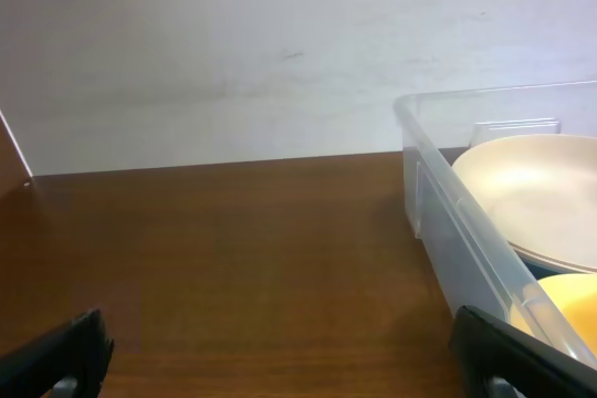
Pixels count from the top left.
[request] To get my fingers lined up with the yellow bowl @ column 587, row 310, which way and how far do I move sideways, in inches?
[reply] right by 7.7
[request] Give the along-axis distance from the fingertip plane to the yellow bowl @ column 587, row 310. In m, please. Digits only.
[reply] 0.104
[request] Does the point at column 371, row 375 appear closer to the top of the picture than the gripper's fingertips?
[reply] no
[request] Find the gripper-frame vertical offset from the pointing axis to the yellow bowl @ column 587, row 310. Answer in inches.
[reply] down by 3.6
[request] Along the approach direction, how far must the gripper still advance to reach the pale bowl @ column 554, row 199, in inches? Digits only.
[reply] 10.5
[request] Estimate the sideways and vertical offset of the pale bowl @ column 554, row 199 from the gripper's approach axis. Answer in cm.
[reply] right by 28.5, then down by 9.2
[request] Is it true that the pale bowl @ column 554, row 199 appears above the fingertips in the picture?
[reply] yes
